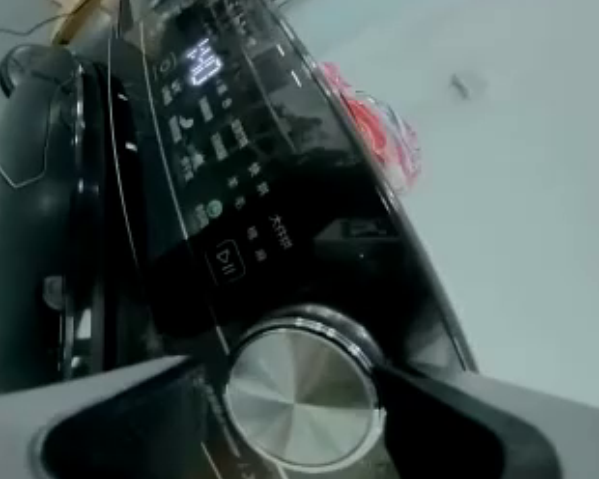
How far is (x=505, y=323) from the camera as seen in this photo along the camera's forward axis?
69.2 cm

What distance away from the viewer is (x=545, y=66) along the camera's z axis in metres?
0.654

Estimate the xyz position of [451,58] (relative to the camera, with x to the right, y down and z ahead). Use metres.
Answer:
(0.496, -0.582, 0.787)

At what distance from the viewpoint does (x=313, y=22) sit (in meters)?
1.374

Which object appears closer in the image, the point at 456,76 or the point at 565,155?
the point at 565,155

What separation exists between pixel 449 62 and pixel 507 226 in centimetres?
55.1

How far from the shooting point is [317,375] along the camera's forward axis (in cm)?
9.5

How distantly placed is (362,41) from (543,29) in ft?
2.063

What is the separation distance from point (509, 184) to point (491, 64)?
1.295 ft

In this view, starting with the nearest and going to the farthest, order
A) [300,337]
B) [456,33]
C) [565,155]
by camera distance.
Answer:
1. [300,337]
2. [565,155]
3. [456,33]

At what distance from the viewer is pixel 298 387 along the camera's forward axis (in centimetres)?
9.5

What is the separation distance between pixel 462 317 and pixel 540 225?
33.4 centimetres

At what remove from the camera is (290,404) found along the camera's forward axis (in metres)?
0.096

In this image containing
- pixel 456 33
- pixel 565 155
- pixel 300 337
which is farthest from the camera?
pixel 456 33

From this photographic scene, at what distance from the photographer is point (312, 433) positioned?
0.310 ft

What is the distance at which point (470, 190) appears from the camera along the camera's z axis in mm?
755

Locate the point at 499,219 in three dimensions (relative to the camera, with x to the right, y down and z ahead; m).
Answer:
(0.555, -0.051, 0.717)

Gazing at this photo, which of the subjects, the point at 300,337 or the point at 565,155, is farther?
the point at 565,155

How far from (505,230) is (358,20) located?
4.162ft

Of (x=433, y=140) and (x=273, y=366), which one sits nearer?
(x=273, y=366)

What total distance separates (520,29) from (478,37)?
15.1 cm

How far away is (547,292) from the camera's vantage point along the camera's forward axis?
0.648 m

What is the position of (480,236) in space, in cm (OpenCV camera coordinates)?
(50.2, -0.4, 73.8)
